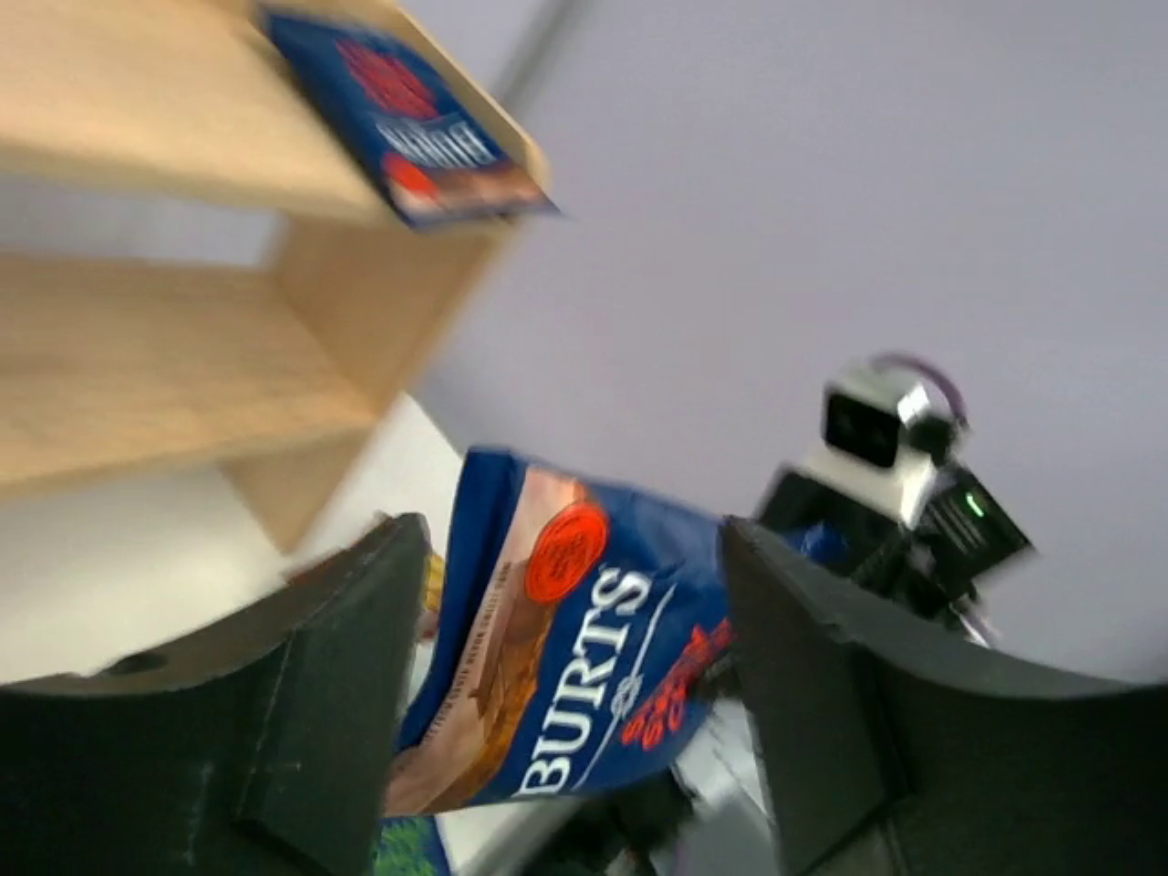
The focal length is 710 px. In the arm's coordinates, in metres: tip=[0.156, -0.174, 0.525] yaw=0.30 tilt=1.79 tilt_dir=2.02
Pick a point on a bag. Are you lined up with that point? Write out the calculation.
Bag: pixel (581, 619)
Going straight down, the gripper lands at: (451, 669)
Error right in the picture: about 0.032 m
Error up in the picture: about 0.026 m
Picture right, in the arm's axes = (cos(yaw), sin(yaw)) = (cos(0.30), sin(0.30)) = (0.955, 0.296)
Picture up, in the arm's axes = (-sin(yaw), cos(yaw)) = (-0.296, 0.955)
Move = error right * picture right + error up * picture up = 0.032 * (0.955, 0.296) + 0.026 * (-0.296, 0.955) = (0.023, 0.034) m
New position = tip + move = (0.156, -0.174) + (0.023, 0.034) = (0.179, -0.140) m
Distance to move = sqrt(0.023^2 + 0.034^2) = 0.041 m
Lined up (within 0.02 m)? 0.041 >= 0.02, so no
